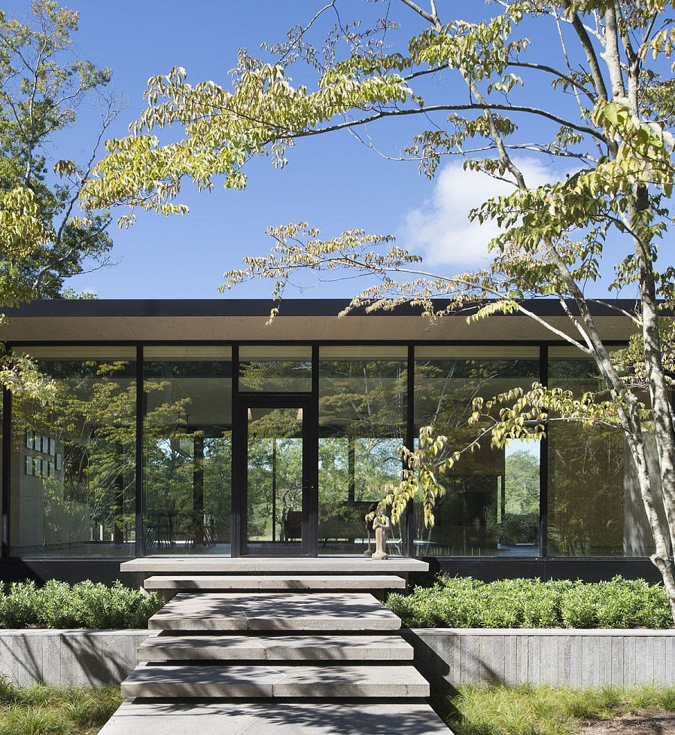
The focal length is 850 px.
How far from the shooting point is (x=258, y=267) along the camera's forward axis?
7.76m

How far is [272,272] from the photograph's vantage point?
772 centimetres

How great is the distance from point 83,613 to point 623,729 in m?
4.61

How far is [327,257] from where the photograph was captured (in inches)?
291

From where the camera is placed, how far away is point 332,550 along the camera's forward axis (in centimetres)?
1138

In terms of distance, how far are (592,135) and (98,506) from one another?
26.8 feet

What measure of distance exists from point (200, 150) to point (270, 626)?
12.3 feet

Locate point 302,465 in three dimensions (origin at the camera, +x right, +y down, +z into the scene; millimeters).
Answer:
(-492, 1342, 11625)

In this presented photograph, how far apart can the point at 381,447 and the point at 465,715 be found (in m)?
5.79

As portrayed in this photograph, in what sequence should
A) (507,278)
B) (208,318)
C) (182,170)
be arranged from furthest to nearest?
(208,318) > (507,278) > (182,170)

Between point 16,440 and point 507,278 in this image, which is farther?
point 16,440

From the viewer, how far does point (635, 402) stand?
231 inches

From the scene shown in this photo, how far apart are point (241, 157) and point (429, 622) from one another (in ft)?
15.1

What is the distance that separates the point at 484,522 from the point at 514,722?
18.3 ft

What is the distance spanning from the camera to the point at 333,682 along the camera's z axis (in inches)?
226

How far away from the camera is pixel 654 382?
17.8ft

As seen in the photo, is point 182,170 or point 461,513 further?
point 461,513

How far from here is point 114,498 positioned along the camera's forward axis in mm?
11303

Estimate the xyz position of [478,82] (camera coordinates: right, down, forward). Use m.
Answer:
(0.94, -1.91, 5.97)

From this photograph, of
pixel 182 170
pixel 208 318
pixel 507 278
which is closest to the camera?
pixel 182 170

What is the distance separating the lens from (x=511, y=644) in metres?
7.42

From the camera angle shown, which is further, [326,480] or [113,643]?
[326,480]

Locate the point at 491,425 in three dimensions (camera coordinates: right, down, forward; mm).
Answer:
(2158, 825, 12195)
